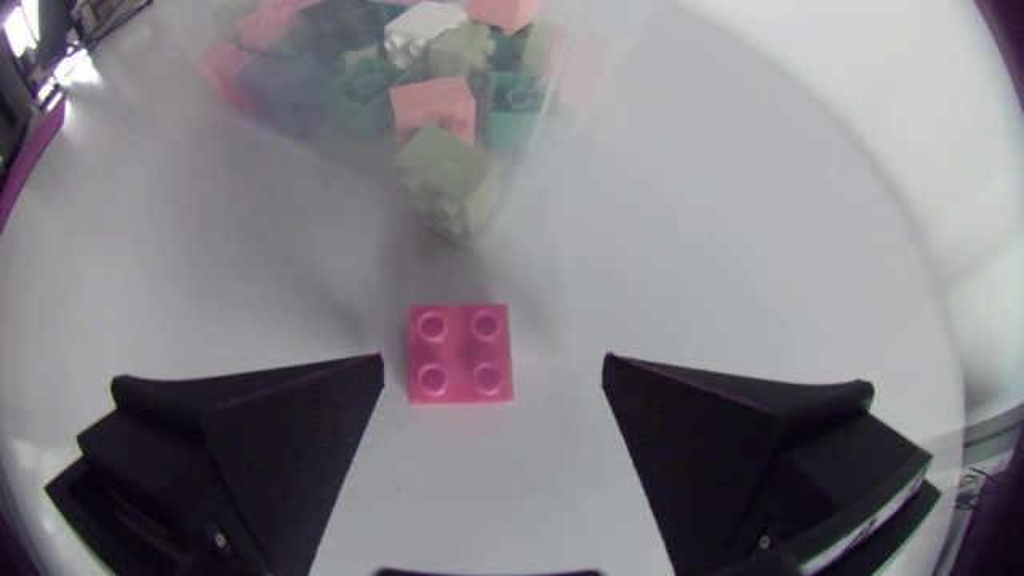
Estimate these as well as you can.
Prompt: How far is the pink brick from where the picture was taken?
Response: 4.2 in

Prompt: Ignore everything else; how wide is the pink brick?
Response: 1.2 in

